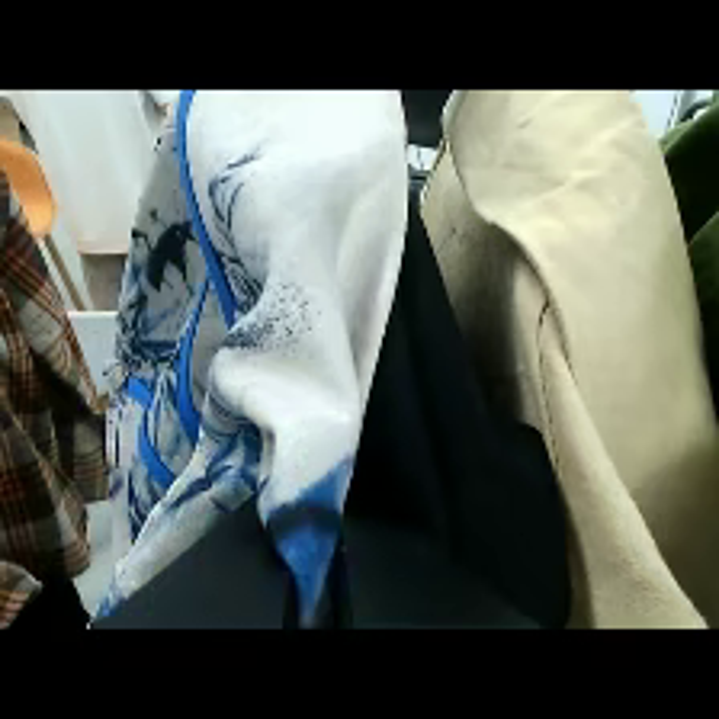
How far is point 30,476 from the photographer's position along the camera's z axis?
100.6 cm

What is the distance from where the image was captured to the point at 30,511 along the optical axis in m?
0.988
